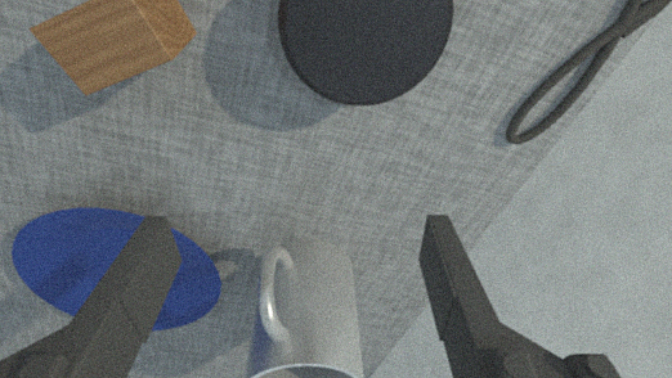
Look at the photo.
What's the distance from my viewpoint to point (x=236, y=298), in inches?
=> 14.1
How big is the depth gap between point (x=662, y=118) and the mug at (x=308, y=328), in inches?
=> 10.8
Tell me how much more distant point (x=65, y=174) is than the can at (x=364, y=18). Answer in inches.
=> 3.5
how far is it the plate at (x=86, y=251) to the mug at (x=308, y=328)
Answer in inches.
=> 7.9
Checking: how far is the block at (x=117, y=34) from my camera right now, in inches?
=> 6.2
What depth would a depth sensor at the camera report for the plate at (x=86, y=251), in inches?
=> 11.8
